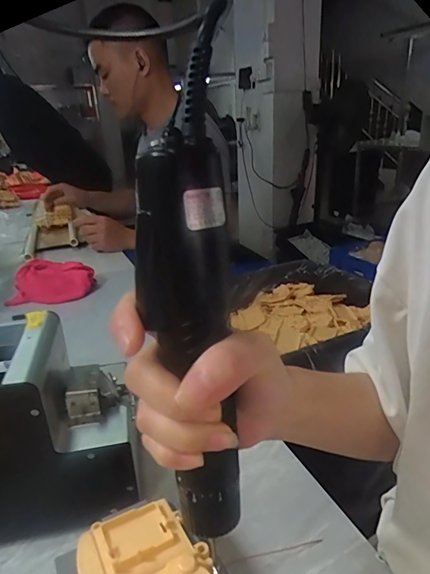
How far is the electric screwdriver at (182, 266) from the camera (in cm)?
20.3
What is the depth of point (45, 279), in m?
0.800
